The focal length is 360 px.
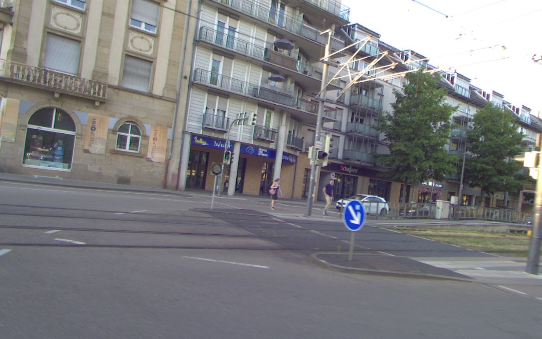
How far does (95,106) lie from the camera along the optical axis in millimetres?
21936

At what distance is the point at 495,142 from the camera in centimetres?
3993

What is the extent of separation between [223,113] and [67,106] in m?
9.53

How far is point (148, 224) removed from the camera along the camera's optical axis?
31.0 feet

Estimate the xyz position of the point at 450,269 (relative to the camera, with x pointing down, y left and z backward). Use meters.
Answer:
(2.21, -4.11, -7.92)

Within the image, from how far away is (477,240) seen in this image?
16238 millimetres

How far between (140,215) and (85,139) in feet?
43.6

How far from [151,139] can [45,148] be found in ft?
18.1

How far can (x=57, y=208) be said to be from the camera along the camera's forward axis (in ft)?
33.7

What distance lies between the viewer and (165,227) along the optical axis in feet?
30.1

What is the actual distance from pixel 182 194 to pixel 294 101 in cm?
1190

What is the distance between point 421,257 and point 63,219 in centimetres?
882

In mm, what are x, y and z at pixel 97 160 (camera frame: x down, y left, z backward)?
(-510, 10172, -22411)

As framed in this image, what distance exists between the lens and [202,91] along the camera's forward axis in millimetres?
25582

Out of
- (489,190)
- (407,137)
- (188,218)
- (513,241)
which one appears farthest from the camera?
(489,190)

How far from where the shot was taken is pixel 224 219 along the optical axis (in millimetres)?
12533

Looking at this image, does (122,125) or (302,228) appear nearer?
(302,228)

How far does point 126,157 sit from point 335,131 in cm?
2077

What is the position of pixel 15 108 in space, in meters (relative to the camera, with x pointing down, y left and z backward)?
(-3.07, 13.43, -20.46)

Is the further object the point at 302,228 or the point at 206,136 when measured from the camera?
the point at 206,136

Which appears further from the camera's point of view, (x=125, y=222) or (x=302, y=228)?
(x=302, y=228)

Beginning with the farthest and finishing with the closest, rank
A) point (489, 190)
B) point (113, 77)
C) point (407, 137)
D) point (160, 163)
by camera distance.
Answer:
point (489, 190)
point (407, 137)
point (160, 163)
point (113, 77)

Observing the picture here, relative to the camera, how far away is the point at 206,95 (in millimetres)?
25676
